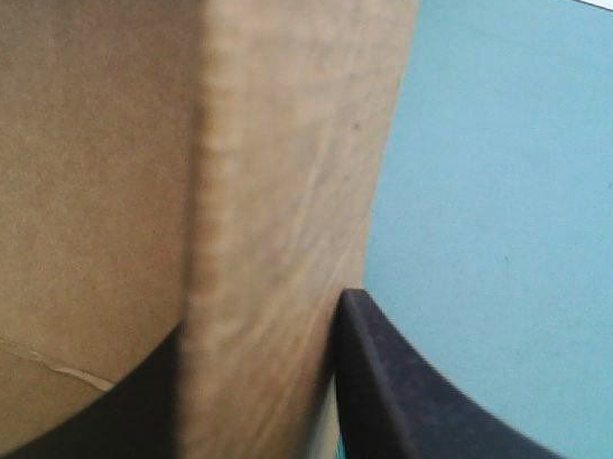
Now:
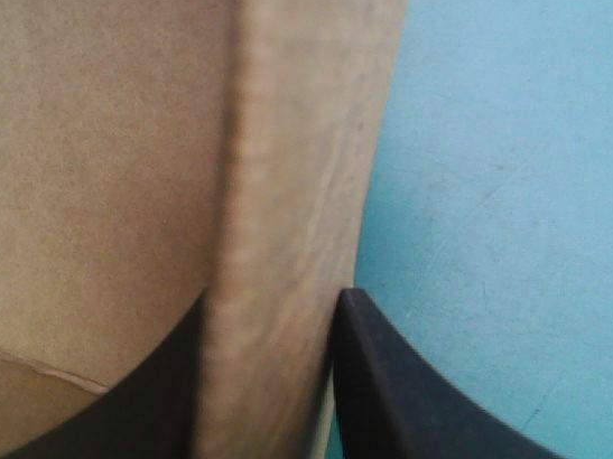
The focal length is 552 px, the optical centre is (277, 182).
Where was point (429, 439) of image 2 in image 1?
on the gripper
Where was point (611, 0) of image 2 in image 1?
[423, 245]
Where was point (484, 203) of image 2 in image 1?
hidden
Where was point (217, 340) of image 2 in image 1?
moved
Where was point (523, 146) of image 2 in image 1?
hidden
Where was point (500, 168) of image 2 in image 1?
hidden
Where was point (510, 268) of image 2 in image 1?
hidden
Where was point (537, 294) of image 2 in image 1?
hidden
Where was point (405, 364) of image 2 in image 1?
on the gripper
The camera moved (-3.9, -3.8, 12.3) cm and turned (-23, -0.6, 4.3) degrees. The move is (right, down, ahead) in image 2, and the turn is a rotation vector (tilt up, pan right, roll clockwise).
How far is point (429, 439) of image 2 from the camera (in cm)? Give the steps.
In image 1: it moves with the camera, so can't triangulate
Depth ≈ 6.7 cm
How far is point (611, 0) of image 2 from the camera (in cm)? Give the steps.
In image 1: (423, 245)
Lens distortion: small
Corrected for the turn = (423, 245) rotated by (23, 0.6, -4.3) degrees = (431, 6)
Disparity in x = 431 - 611 = -180 px
Pixels from centre = 431 - 277 = 154 px
Depth = (focal length * move right - pixels from centre * move ahead) / disparity = (552 * (-3.9) - 154 * 12.3) / (-180) = (-2152.8 - 1894.2) / (-180) = -4047 / (-180) = 22.5 cm
